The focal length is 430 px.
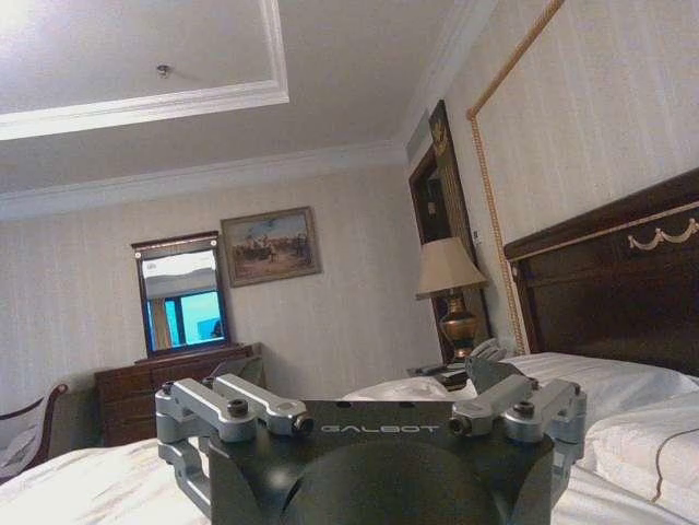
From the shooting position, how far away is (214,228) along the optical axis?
3.73 m

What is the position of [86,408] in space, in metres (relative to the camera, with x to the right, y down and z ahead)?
(-1.886, 1.038, 3.109)

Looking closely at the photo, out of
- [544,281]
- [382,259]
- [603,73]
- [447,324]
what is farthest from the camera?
[382,259]

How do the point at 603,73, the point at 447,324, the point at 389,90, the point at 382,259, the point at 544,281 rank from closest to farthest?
the point at 603,73 < the point at 544,281 < the point at 447,324 < the point at 389,90 < the point at 382,259

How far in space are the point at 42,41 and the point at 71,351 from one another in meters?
2.40

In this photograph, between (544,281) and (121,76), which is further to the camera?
(121,76)

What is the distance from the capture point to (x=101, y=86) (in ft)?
8.45

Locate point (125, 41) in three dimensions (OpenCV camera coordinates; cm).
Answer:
(-116.0, -119.0, 224.1)

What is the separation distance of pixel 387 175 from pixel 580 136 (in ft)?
8.04

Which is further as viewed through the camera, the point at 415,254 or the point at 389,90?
the point at 415,254

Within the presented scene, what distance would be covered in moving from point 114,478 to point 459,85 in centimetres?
249.4

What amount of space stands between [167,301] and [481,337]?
8.238 feet

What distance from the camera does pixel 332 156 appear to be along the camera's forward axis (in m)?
3.89

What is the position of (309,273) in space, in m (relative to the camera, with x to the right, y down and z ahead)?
(-0.305, 0.066, 3.735)

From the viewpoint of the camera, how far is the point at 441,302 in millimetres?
3620

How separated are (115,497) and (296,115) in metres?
2.69

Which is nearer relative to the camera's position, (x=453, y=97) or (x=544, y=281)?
(x=544, y=281)

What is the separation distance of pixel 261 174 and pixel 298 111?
880mm

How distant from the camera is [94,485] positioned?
120.6 centimetres

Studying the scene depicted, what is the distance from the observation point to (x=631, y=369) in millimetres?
1261

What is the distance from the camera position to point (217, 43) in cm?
238.9

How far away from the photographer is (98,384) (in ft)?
9.98

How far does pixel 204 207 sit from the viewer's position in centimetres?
374.7
